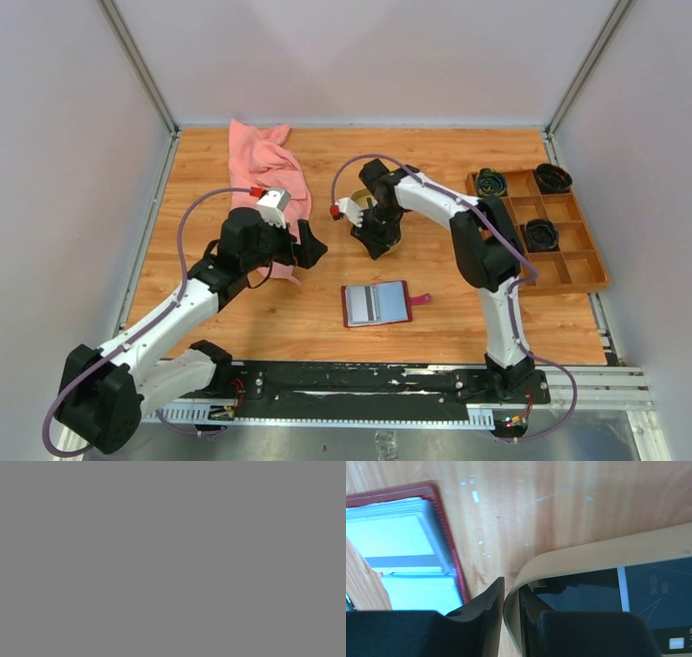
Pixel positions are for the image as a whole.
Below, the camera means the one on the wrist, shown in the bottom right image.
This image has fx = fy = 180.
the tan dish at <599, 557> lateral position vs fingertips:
55 mm to the right
